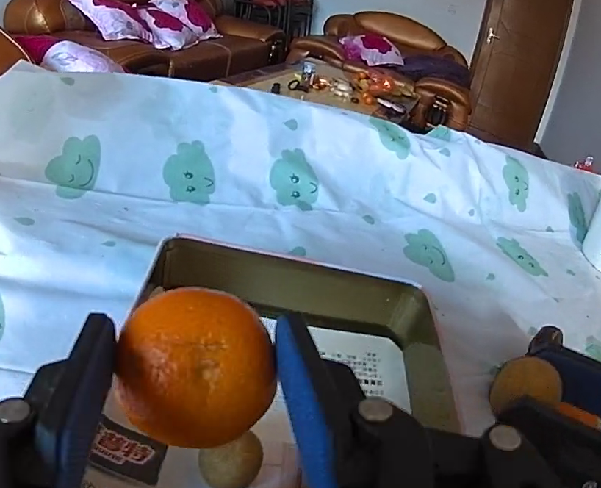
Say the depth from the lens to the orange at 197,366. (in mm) 106
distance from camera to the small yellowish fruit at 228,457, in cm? 15.8
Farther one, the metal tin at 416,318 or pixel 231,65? pixel 231,65
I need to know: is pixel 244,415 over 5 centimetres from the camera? yes
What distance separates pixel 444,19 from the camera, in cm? 381.9
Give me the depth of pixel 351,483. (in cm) 7.0
